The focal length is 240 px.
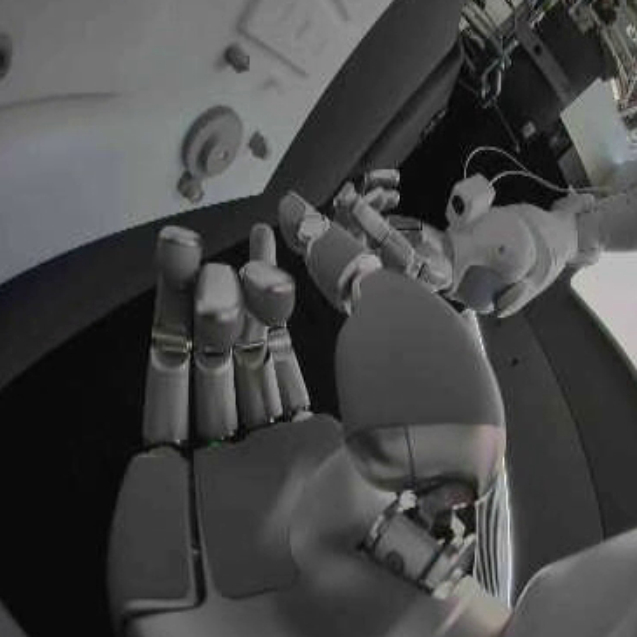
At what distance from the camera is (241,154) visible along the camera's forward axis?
22.5 centimetres

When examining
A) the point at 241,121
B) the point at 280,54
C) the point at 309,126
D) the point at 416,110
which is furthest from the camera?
the point at 416,110

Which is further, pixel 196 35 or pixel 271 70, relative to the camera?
pixel 271 70

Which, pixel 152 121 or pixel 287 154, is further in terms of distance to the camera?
pixel 287 154

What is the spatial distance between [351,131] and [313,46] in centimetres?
32.0

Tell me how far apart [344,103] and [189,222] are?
286 mm

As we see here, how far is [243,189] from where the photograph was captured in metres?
0.289

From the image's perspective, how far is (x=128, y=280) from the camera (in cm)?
22.2

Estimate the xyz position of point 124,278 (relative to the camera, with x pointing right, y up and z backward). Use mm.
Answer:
(-225, 31, -214)

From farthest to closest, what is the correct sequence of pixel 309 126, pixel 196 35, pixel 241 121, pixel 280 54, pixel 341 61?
pixel 309 126 → pixel 341 61 → pixel 241 121 → pixel 280 54 → pixel 196 35

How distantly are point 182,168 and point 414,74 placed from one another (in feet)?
1.826

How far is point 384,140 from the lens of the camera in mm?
833

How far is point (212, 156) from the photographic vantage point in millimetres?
161

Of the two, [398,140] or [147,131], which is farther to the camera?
[398,140]

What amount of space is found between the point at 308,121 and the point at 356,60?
9.9 centimetres

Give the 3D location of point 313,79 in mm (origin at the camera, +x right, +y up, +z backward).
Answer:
(-5, 213, -206)

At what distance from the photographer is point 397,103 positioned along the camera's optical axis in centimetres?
50.2

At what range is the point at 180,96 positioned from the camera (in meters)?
0.113

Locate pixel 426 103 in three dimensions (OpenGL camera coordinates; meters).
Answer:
(0.477, 0.723, -0.769)

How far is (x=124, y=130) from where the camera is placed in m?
0.097

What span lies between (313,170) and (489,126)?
8.718ft

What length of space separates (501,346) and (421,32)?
8.081 ft

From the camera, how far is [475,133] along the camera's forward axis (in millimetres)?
1881
